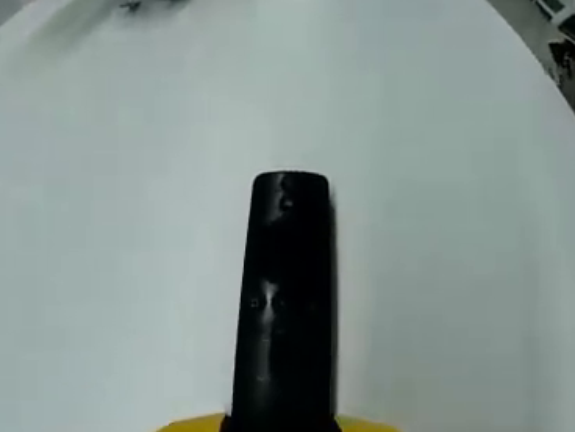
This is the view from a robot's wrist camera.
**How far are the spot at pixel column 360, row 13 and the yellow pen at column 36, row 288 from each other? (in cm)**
No yellow pen in view, so I can't say.

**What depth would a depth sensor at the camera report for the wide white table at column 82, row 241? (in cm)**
Around 16.5 cm.

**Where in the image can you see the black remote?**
column 282, row 335

